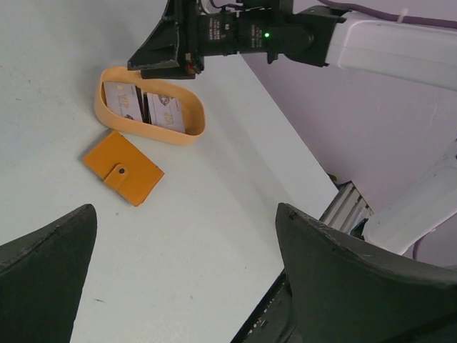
With the gripper opened to 0.2 m, will the card holder near (127,171) fit between the fingers?
yes
what depth is the card holder near (127,171) at
0.454 m
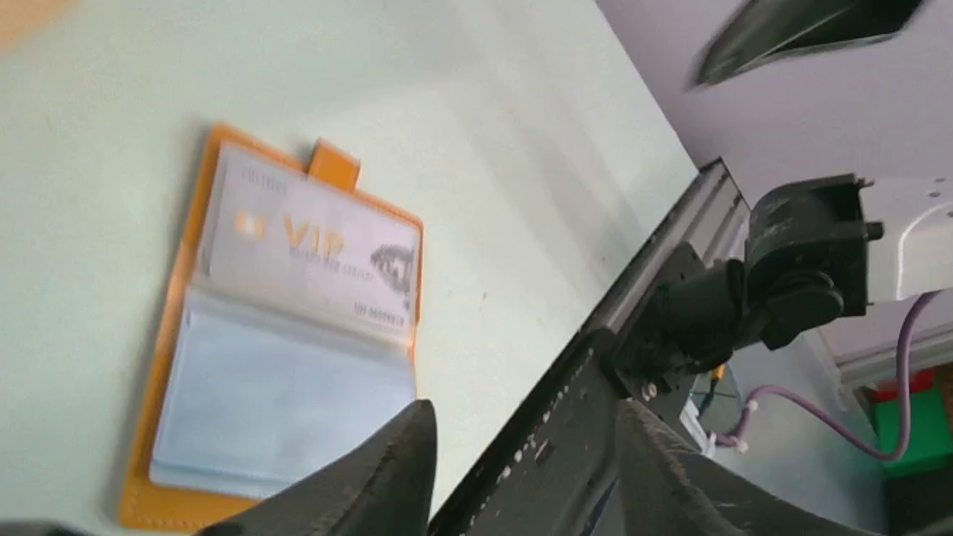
what depth is the pale VIP credit card near (309,248) at
0.249 m
